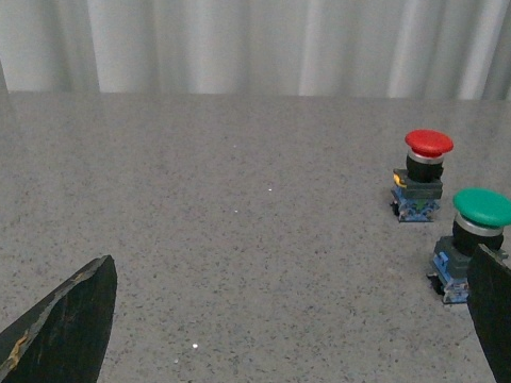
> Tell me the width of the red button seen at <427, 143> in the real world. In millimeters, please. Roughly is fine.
37
